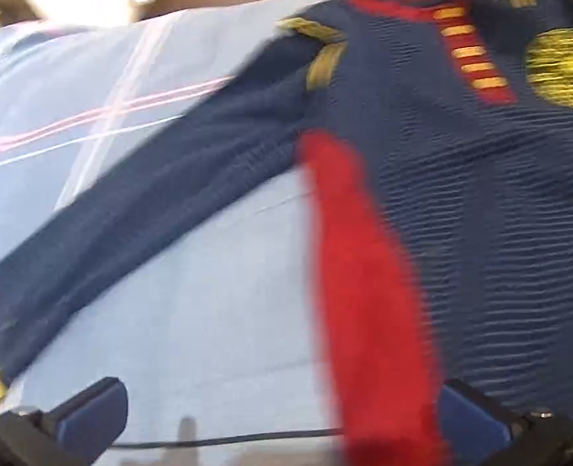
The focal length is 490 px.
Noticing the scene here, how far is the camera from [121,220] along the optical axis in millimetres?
317

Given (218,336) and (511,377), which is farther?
(218,336)

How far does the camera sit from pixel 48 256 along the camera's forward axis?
0.31 m

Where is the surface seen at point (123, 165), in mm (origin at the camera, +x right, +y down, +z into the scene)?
(-126, -53, 365)

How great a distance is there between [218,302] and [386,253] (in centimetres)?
9.8

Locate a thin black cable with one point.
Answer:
(223, 440)

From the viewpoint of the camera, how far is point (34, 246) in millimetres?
318

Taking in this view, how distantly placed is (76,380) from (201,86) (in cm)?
29.1

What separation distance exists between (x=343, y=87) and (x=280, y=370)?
208mm

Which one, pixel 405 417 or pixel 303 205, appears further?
pixel 303 205

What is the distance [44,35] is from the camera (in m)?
0.63

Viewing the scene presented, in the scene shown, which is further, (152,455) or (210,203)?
(210,203)

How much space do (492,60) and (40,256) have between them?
382 mm

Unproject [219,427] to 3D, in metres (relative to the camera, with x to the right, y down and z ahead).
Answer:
(-0.032, 0.093, 0.223)

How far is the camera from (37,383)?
9.92 inches

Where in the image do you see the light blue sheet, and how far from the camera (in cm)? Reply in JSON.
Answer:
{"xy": [177, 303], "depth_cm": 27.9}

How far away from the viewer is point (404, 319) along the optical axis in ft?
0.77

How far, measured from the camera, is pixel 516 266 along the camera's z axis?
23.9cm

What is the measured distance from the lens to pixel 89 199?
1.116ft
